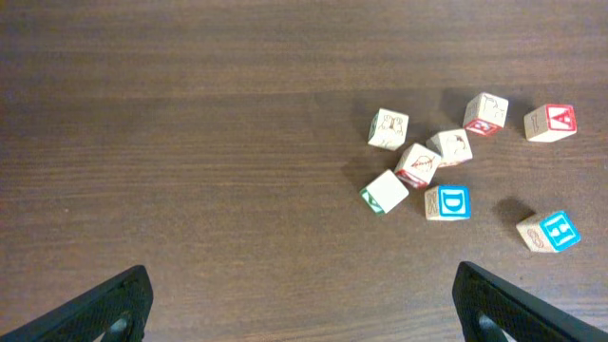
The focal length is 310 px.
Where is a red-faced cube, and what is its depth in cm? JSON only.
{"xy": [486, 107], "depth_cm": 31.6}
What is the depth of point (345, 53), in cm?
36.0
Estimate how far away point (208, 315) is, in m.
0.29
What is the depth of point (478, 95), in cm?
32.7
